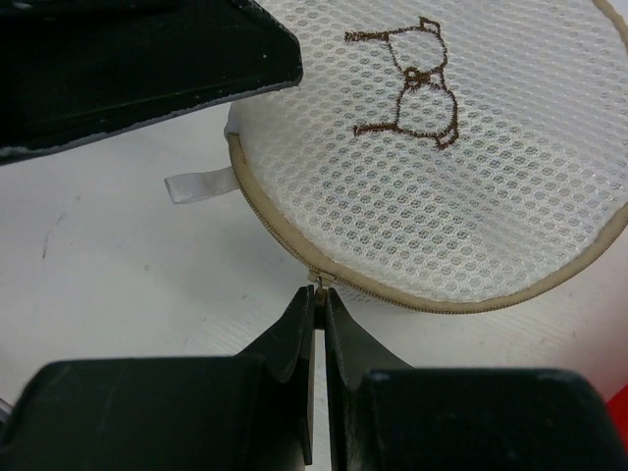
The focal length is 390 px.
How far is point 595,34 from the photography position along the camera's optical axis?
0.489 ft

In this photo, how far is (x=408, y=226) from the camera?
5.39 inches

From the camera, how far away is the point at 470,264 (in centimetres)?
13.2

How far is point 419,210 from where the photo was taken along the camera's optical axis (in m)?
0.137

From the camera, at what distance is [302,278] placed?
29.3 centimetres

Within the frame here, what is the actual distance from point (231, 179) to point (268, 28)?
5.7 cm

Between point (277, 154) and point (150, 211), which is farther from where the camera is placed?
point (150, 211)

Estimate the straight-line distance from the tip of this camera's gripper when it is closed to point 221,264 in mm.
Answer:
173

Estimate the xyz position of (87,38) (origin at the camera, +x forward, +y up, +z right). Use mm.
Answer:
(81, 43, -50)

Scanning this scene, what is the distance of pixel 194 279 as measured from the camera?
12.01 inches

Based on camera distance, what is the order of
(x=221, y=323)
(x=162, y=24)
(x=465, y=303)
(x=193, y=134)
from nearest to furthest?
(x=162, y=24), (x=465, y=303), (x=221, y=323), (x=193, y=134)

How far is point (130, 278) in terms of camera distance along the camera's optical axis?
31.3 centimetres

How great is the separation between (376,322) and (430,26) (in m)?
0.195

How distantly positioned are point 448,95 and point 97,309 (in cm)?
30.6

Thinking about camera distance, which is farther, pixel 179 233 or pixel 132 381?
pixel 179 233

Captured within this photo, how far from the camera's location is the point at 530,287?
129mm

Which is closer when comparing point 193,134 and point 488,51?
point 488,51

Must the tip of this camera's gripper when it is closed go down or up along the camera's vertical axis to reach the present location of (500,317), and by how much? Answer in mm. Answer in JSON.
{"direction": "down", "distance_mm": 35}

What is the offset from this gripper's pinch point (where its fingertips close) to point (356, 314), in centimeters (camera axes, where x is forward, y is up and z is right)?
(13.4, -3.6, 2.7)

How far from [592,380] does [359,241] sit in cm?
22.6

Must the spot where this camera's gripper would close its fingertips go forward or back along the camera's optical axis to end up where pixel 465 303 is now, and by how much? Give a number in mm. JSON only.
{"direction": "back", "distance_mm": 19}

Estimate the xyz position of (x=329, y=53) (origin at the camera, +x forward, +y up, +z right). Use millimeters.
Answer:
(144, 71, 3)

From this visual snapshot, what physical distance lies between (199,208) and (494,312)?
0.781ft

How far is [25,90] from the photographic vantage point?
0.078 m

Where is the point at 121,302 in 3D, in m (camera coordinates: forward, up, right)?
(0.310, -0.049, -0.162)

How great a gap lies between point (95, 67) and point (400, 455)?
0.308 feet

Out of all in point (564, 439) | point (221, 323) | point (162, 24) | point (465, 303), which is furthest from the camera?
point (221, 323)
